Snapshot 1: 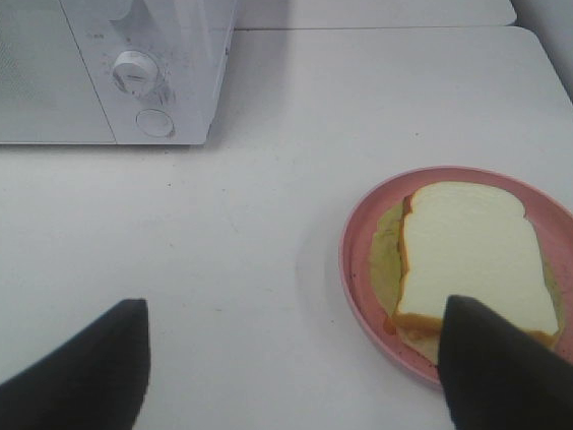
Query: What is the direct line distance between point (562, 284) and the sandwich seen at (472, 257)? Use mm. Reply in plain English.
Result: The 3D distance between point (562, 284) and the sandwich seen at (472, 257) comes to 90 mm.
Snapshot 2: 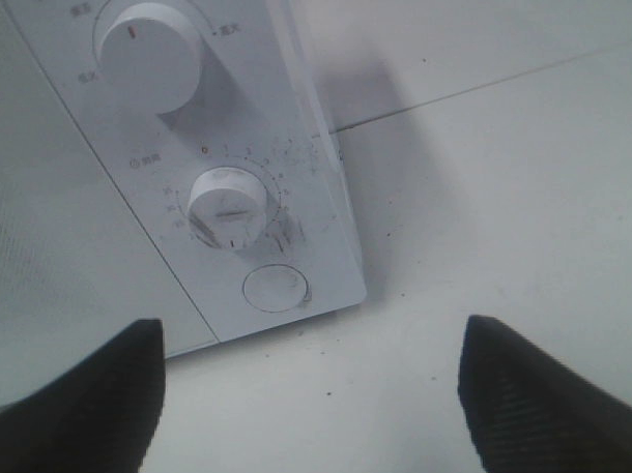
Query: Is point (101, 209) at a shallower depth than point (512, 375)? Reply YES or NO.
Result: NO
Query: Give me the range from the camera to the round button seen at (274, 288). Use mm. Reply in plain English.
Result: From the viewpoint of this photo, the round button seen at (274, 288) is 280 mm away.
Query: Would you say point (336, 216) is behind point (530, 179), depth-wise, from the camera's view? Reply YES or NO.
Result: NO
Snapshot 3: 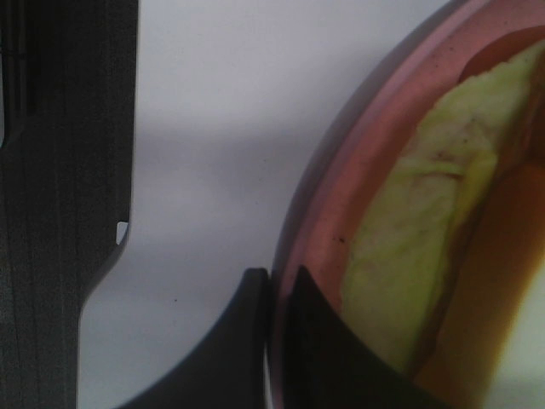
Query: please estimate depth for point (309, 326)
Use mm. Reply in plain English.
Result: The camera sees point (309, 326) at a depth of 85 mm.
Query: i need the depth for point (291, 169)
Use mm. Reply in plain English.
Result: As far as I can tell, point (291, 169) is 252 mm from the camera.
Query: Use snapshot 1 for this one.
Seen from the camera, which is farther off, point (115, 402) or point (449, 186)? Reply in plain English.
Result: Looking at point (115, 402) and point (449, 186), the one further back is point (449, 186).
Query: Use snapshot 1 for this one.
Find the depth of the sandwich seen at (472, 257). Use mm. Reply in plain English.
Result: The sandwich seen at (472, 257) appears at a camera distance of 372 mm.
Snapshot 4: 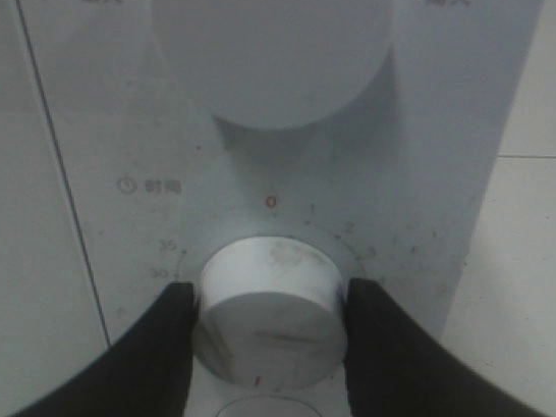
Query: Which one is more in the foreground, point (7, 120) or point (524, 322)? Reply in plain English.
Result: Of the two, point (7, 120) and point (524, 322), the one nearest the camera is point (7, 120).
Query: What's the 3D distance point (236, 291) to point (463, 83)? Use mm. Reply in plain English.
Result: The estimated distance from point (463, 83) to point (236, 291) is 63 mm.
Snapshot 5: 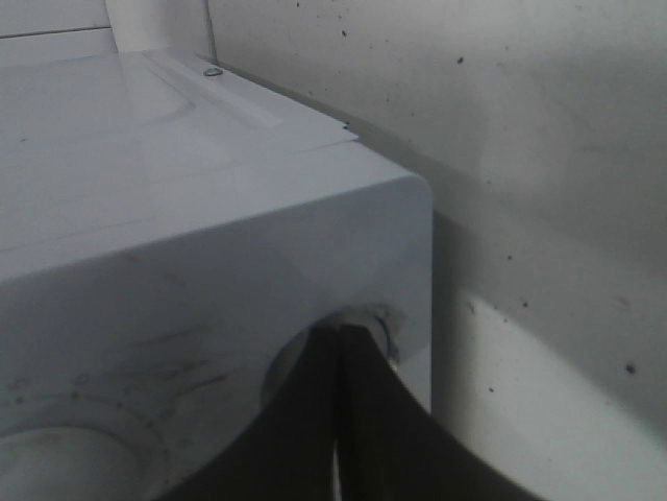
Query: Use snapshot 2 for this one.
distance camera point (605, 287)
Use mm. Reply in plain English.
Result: Measured from the camera, point (605, 287) is 278 mm away.
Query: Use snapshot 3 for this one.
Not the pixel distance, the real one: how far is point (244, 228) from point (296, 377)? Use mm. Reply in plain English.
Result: Between point (244, 228) and point (296, 377), the distance is 176 mm.
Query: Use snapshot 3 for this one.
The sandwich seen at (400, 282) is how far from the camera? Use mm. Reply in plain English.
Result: The camera's distance to the sandwich seen at (400, 282) comes out to 128 mm.
